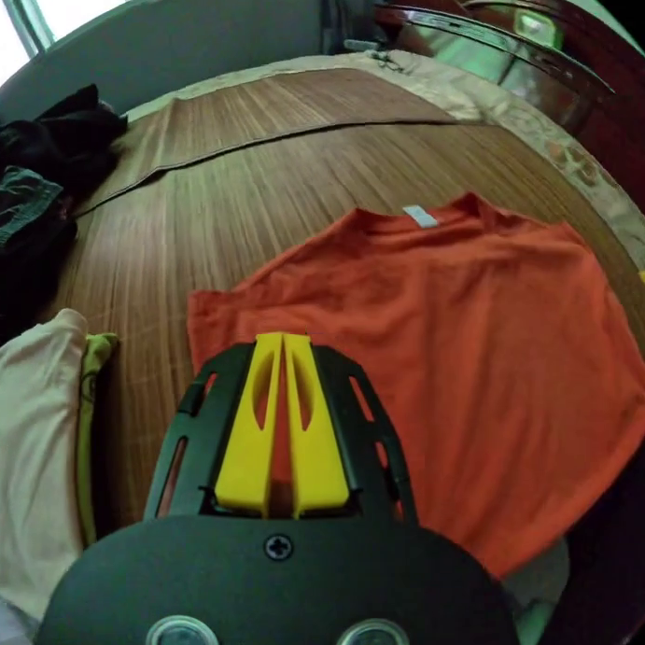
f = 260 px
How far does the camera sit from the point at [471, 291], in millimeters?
354 millimeters

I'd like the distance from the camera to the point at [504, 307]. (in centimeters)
34.3 centimeters

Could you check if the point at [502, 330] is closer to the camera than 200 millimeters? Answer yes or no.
no

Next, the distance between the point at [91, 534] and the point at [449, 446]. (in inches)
17.0 inches

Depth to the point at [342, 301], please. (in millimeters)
345 millimeters

